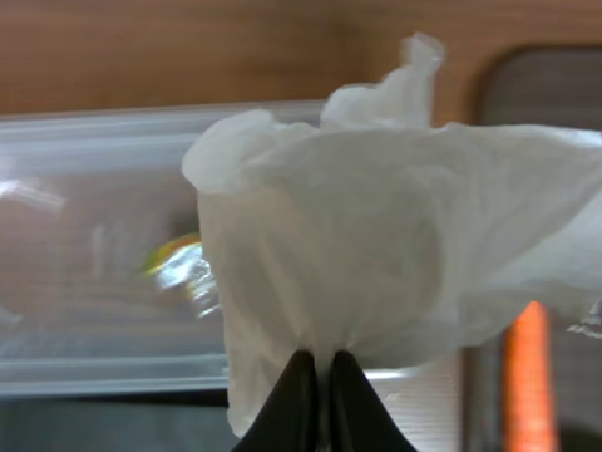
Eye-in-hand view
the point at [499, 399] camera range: 27.2 cm
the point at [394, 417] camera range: 28.6 cm
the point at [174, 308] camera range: 29.7 cm
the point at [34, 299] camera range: 30.7 cm
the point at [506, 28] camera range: 28.4 cm
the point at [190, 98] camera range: 30.2 cm
